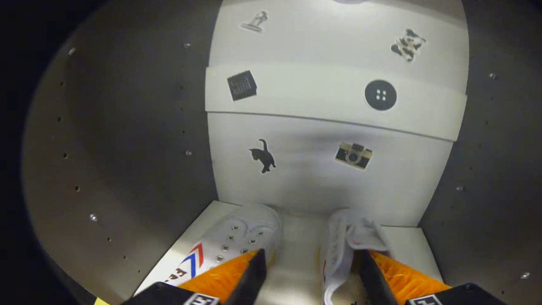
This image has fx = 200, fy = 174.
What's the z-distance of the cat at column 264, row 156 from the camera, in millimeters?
291 mm.

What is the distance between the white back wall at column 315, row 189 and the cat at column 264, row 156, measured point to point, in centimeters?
9.2 cm.

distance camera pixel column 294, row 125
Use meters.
0.261 m.

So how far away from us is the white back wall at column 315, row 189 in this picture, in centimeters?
28.4 cm.

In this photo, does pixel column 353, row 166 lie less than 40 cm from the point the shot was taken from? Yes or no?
Yes.

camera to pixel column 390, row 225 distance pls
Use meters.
0.262 m.

